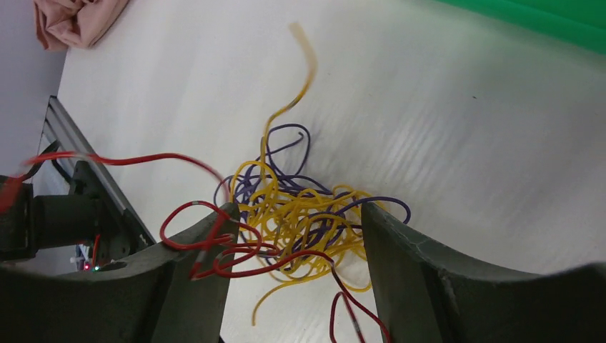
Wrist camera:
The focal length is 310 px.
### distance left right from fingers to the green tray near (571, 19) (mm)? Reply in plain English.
Compared with the fingertips, the green tray near (571, 19) sits off to the side by 98 mm to the right.

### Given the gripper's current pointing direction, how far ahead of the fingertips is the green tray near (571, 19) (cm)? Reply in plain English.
Along where the gripper points, the separation between its tips and the green tray near (571, 19) is 3.0 cm.

